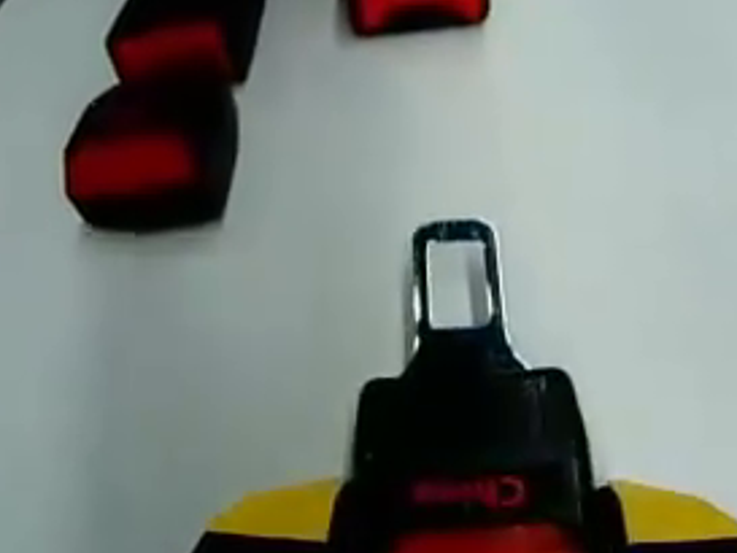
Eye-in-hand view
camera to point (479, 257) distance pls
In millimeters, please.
157

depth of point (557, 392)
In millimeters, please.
115

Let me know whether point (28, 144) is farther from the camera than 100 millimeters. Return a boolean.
True

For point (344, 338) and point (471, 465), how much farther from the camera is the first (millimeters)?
47

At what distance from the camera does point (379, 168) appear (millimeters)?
176

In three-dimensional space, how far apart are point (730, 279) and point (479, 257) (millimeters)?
75

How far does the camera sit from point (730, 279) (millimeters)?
143

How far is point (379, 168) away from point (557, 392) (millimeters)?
92

